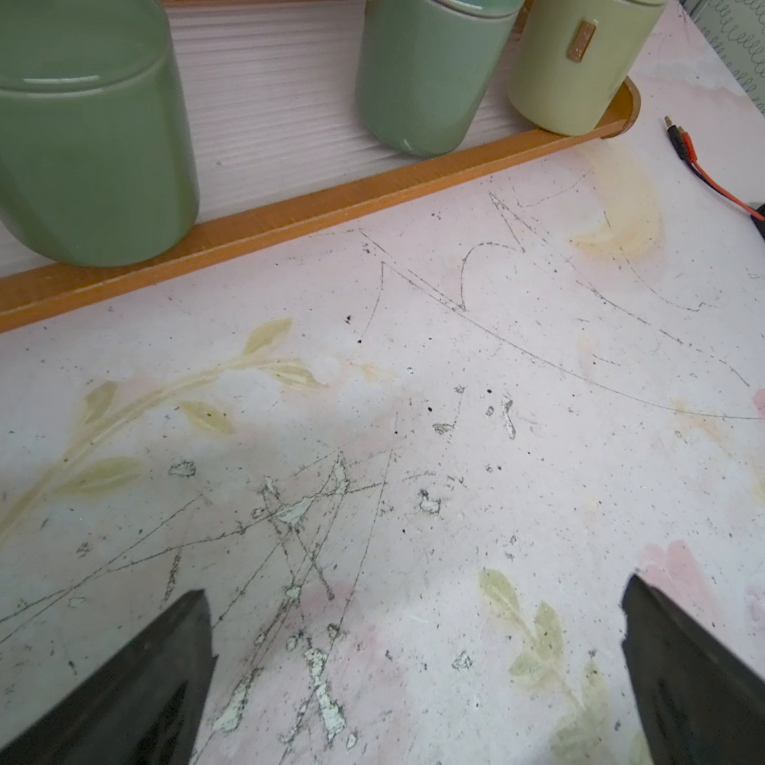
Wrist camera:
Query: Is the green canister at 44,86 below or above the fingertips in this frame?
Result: Above
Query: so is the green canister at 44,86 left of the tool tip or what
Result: Yes
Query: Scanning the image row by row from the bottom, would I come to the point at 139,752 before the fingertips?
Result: Yes
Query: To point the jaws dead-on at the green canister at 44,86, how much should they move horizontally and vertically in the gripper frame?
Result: Left 10.7 centimeters, up 10.1 centimeters
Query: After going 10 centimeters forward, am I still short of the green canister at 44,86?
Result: No
